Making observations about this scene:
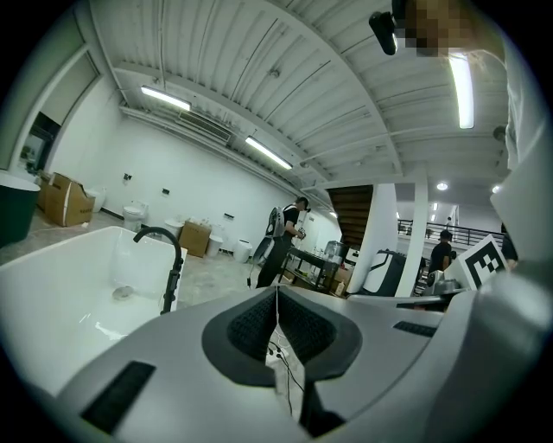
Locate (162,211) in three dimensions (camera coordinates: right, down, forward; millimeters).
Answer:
(-2780, -279, 2602)

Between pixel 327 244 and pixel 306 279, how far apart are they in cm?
161.3

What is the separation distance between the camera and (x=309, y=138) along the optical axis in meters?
2.19

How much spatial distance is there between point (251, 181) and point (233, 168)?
0.63 meters

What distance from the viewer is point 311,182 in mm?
3810

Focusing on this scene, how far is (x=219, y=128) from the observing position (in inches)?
92.50

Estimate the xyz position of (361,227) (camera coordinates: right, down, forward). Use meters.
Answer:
(2.484, 0.122, 3.368)

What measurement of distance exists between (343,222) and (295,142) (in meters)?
2.71

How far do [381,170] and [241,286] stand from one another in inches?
131.27

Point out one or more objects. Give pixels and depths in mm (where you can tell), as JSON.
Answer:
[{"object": "tub", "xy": [70, 295]}, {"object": "tap", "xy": [174, 282], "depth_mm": 353}]

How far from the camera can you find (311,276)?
100.11 inches

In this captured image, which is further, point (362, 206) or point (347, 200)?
point (347, 200)

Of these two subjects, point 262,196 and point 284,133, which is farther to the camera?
point 262,196

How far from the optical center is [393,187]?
122.84 inches

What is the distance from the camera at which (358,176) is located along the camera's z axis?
8.050ft

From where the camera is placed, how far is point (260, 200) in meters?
3.98

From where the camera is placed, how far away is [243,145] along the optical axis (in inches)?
123.44

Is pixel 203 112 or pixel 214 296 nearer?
pixel 214 296
